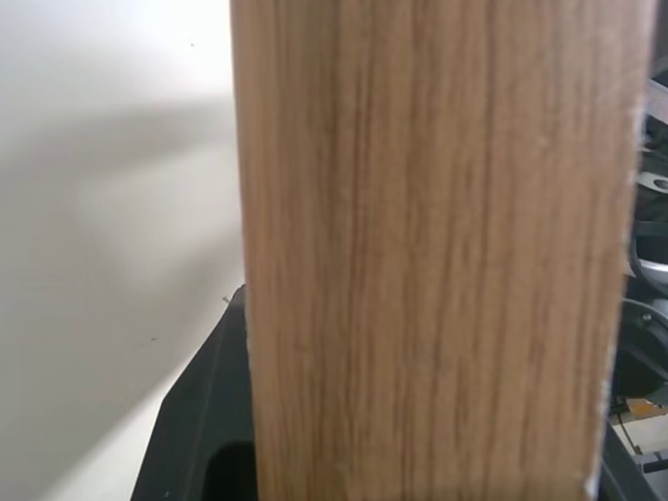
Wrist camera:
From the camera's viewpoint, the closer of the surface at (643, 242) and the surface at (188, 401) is the surface at (188, 401).
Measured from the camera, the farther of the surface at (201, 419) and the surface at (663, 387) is the surface at (663, 387).
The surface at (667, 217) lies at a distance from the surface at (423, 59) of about 28.6 cm.
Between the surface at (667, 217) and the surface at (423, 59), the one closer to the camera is the surface at (423, 59).
